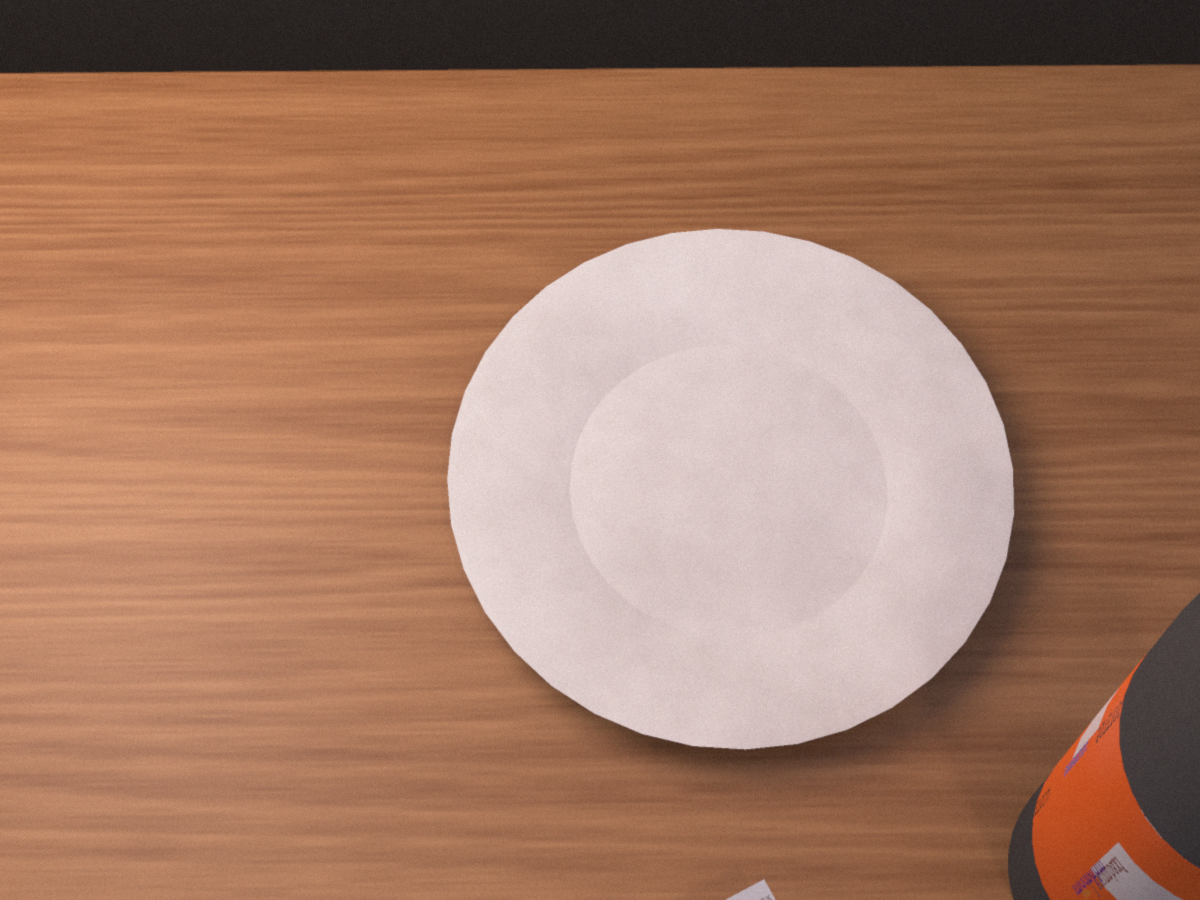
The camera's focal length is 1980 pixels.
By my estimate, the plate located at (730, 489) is 70.2cm from the camera.
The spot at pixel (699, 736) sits 65.3cm from the camera.
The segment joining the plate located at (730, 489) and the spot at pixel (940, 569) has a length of 7.9cm.
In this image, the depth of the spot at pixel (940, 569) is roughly 68.1cm.
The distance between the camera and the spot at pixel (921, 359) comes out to 71.3cm.
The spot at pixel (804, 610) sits 68.3cm from the camera.
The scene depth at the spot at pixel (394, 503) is 70.3cm.
